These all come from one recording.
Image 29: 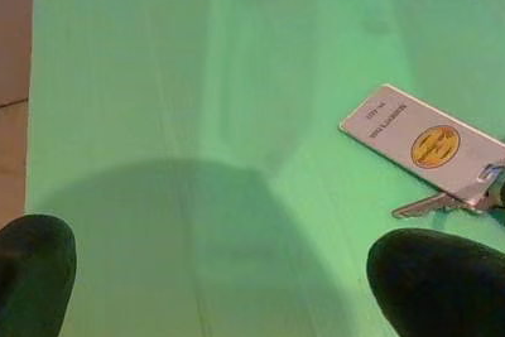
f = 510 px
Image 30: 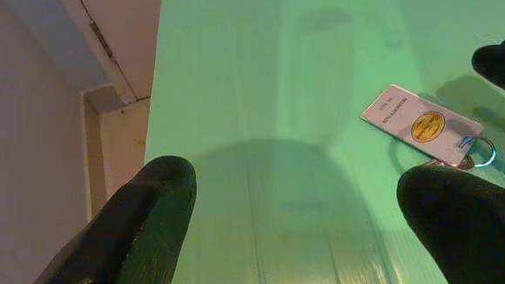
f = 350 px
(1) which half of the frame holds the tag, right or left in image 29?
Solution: right
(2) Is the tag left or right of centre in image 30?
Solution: right
